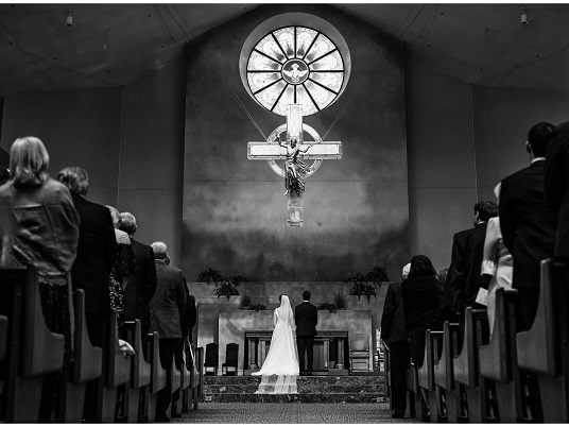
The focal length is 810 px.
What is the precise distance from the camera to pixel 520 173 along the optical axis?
3579mm

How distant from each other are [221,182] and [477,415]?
12.8 metres

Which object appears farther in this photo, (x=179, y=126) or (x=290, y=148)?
(x=179, y=126)

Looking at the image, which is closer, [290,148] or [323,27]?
[290,148]

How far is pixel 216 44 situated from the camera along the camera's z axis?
17.2 m

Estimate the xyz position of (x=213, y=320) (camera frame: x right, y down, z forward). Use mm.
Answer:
(-1392, 2105, 15969)

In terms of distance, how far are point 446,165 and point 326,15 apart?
410cm

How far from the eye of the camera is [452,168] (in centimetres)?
1675

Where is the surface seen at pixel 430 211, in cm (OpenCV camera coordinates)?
(302, -3, 1672)

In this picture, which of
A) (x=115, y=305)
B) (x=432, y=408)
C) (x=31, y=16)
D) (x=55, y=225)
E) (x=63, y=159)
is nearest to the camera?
(x=55, y=225)

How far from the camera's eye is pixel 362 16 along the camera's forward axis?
1701cm

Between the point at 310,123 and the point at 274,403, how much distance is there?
756 cm

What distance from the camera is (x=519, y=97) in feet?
52.8

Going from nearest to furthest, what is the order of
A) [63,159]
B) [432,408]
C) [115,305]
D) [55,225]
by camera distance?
[55,225]
[115,305]
[432,408]
[63,159]

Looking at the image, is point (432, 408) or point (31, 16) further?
point (31, 16)

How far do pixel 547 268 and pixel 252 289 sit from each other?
1358 cm

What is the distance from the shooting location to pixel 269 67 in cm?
1755

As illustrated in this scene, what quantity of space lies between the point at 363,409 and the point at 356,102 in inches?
374

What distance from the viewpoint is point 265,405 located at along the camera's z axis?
9995 millimetres

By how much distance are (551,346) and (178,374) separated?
4.04m

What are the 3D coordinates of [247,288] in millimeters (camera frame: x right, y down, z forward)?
(-740, 1512, 16352)

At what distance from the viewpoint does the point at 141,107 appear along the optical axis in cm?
1716

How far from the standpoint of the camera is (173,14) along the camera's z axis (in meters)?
15.5
